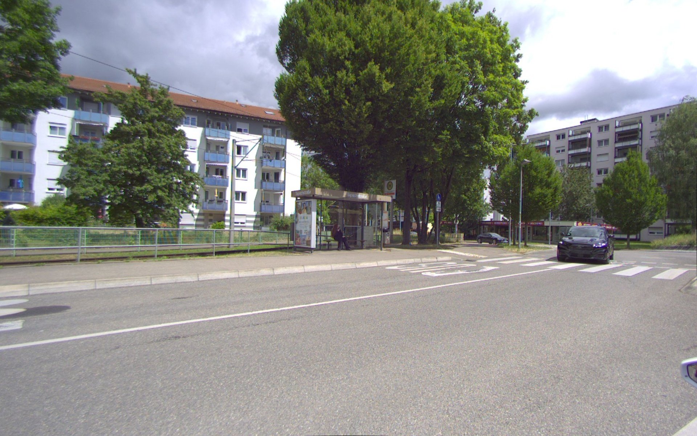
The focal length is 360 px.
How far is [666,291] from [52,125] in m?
47.5

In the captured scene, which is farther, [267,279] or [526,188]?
[526,188]

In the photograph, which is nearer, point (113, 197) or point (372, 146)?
point (372, 146)

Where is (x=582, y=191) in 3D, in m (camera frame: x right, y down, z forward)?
(42.34, -5.10, 65.34)

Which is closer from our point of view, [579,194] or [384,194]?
[384,194]

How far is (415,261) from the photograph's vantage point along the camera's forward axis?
13.5 metres

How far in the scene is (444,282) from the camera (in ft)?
29.0

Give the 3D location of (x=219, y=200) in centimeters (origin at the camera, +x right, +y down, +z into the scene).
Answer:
(-1519, -222, 4127)

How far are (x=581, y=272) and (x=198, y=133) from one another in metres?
40.8

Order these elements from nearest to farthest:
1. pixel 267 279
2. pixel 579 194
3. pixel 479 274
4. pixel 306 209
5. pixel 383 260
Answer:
pixel 267 279 → pixel 479 274 → pixel 383 260 → pixel 306 209 → pixel 579 194

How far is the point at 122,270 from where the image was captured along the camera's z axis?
813 centimetres

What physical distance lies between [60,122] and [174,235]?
23.8 meters

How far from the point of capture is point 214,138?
1691 inches

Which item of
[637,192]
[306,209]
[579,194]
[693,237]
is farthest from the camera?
[579,194]

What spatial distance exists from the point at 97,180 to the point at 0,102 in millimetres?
5112

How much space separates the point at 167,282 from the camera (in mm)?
7919

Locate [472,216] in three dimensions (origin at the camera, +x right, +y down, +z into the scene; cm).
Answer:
(2176, -66, 6384)

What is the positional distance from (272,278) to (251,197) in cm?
3710

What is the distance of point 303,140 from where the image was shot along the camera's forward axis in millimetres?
16895

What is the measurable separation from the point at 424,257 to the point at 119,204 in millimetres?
18903

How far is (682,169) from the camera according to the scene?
42259 millimetres

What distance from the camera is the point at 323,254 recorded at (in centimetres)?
1296

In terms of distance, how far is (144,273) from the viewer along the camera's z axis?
7967 mm
